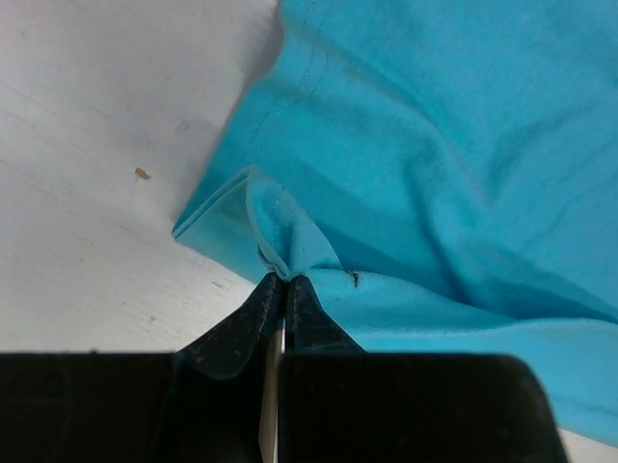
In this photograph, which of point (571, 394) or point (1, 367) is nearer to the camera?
point (1, 367)

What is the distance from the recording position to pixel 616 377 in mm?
285

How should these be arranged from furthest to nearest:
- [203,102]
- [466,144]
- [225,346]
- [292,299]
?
1. [466,144]
2. [203,102]
3. [292,299]
4. [225,346]

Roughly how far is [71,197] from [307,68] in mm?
120

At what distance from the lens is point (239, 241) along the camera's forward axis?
0.204m

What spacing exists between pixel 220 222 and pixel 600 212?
204mm

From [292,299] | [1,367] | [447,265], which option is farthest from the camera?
[447,265]

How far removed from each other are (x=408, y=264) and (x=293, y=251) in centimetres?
8.0

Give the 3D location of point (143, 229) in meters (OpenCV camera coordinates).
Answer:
(-0.079, -0.001, 0.200)

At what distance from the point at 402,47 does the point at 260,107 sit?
66mm

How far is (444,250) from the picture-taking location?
0.221 meters

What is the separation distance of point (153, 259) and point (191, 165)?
5.3 centimetres

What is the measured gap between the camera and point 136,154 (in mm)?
185

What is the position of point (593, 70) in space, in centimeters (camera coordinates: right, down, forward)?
(13.3, -7.5, 19.7)

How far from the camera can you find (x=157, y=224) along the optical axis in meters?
0.200

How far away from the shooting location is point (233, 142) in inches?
7.42

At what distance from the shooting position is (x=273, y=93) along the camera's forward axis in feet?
0.595

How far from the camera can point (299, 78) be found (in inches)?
6.96

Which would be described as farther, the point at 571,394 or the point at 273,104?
the point at 571,394

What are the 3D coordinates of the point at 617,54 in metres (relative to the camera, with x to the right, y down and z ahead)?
(0.141, -0.081, 0.194)

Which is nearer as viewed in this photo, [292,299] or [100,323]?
[292,299]

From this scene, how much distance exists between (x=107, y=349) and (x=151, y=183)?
0.331 ft

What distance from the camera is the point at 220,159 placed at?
0.625 ft
